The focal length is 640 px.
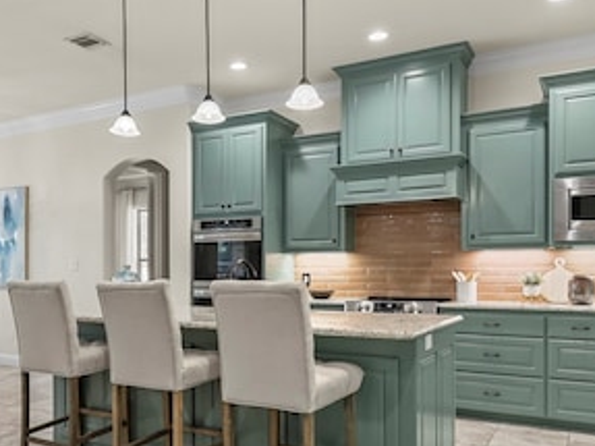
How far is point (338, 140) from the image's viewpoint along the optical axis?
5.58 meters

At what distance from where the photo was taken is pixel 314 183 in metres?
5.66

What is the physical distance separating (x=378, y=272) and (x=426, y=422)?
2.82 meters

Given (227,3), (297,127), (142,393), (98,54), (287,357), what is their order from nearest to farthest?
(287,357) → (142,393) → (227,3) → (98,54) → (297,127)

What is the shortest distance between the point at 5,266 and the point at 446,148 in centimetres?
488

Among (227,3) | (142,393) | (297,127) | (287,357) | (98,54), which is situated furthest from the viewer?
(297,127)

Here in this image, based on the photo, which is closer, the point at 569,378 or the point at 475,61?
the point at 569,378

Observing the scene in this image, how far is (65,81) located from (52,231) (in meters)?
1.81

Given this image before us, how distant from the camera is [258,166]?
5.58 meters

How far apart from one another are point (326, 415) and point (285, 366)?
0.61m

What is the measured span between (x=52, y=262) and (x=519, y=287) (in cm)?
457

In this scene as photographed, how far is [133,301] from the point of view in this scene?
275 centimetres

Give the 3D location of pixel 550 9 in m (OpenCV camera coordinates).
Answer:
(1.59, -1.37, 4.56)

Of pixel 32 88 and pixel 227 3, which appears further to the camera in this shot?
pixel 32 88

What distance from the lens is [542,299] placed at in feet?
16.8

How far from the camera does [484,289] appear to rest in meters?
5.33

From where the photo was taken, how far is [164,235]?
614 cm

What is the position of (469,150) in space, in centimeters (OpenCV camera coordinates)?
(125, -53, 512)

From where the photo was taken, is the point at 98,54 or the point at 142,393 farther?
the point at 98,54

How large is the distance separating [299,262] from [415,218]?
1110mm

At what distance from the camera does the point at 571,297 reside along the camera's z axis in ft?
16.2

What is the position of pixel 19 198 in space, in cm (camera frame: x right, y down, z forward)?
(-314, -28, 681)

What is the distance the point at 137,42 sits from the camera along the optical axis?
15.6 ft
